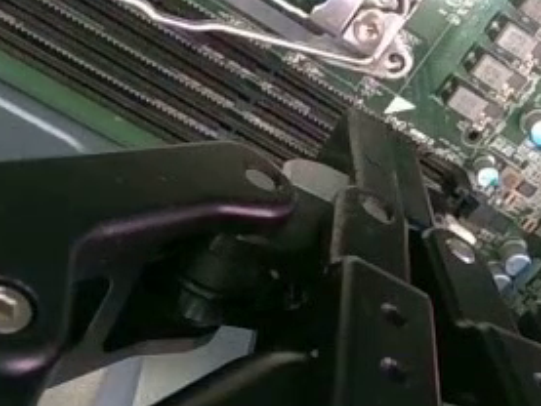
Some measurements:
how far away is the spot at x=381, y=53 from the camera in this shot
In metres, please.
0.209m
How long would a straight line from the spot at x=75, y=278 to the spot at x=381, y=53 be in metres?
0.147m
the depth at the spot at x=430, y=71 in metres?
0.213m
